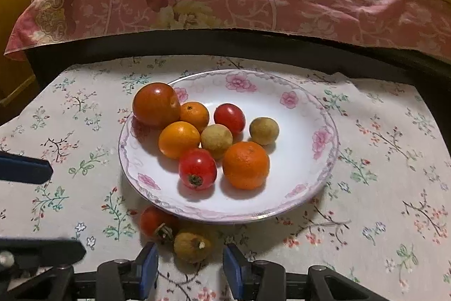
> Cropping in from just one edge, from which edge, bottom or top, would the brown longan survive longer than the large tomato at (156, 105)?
top
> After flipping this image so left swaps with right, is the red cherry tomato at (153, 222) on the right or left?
right
